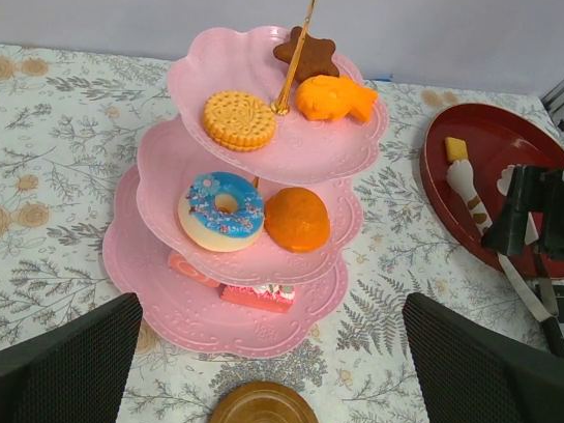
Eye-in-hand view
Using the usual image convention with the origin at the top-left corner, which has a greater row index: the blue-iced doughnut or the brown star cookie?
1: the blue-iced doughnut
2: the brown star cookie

1

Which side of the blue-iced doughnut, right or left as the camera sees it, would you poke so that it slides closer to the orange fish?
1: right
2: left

2

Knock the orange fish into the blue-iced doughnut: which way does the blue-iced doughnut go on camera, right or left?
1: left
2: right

1

